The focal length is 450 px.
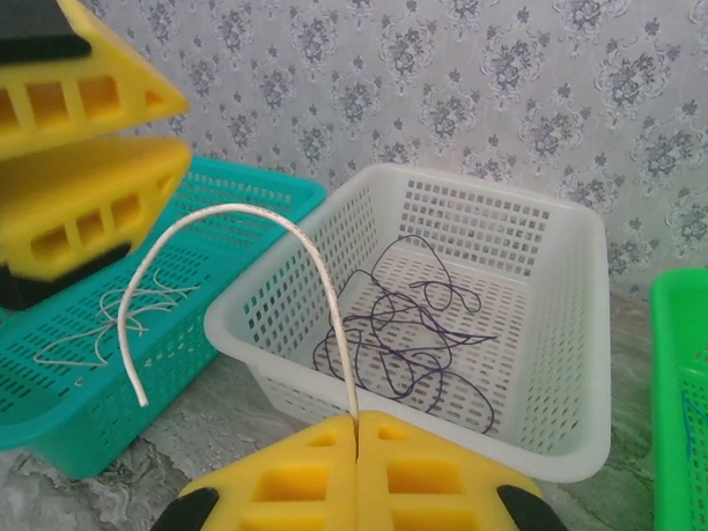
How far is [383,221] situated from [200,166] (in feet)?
0.743

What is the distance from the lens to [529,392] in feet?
1.240

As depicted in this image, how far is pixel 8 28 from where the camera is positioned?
0.302 ft

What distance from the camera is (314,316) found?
434mm

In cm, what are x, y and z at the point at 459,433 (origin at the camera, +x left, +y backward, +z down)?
(-5.8, -24.5, 9.1)

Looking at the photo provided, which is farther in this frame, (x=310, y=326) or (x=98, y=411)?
(x=310, y=326)

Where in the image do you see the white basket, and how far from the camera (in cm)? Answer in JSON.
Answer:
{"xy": [581, 336], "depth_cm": 33.4}

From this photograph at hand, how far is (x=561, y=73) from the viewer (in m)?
0.464

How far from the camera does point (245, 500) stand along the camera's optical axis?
61 mm

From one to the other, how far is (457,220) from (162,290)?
1.118 ft

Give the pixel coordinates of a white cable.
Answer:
(251, 211)

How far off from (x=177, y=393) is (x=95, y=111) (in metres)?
0.305

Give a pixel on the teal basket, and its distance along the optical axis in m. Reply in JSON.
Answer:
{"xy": [49, 417], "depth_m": 0.231}

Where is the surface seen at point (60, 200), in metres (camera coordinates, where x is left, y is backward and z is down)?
(0.078, -0.119, -0.017)

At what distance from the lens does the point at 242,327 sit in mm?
336

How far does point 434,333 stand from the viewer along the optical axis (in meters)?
0.451

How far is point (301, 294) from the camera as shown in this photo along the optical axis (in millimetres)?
414

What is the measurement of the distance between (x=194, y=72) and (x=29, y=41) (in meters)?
0.602

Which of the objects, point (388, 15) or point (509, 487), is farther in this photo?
point (388, 15)

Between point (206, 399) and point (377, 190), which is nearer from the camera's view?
point (206, 399)
